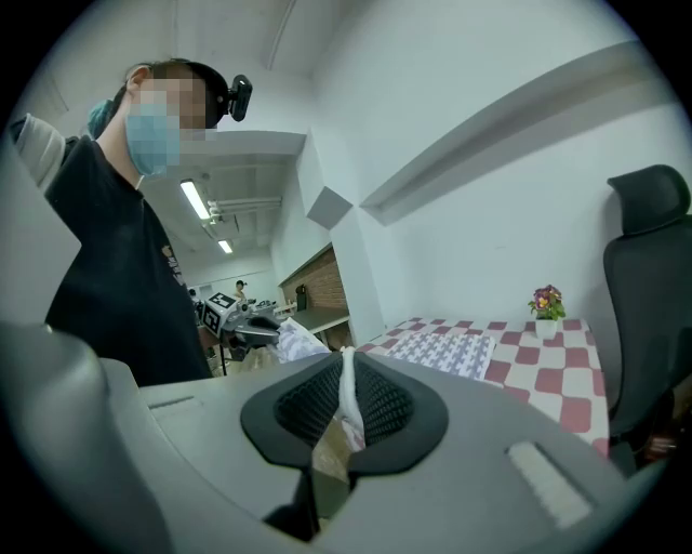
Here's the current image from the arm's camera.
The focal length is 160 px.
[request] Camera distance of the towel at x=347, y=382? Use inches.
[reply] Approximately 3.8 inches.
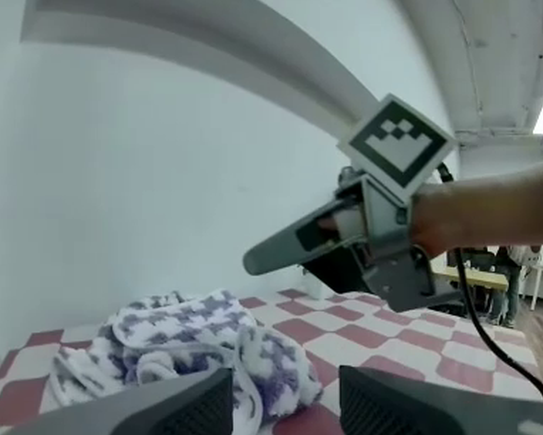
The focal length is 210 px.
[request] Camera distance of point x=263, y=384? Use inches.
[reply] Approximately 5.5 inches.
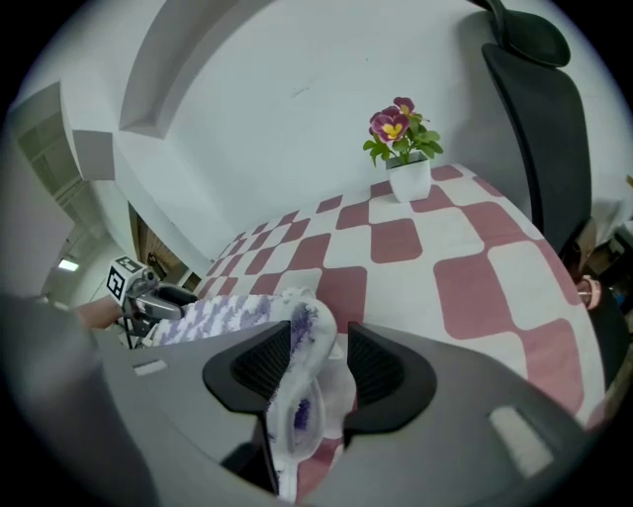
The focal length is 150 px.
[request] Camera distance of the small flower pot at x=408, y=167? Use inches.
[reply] Approximately 7.1 inches.
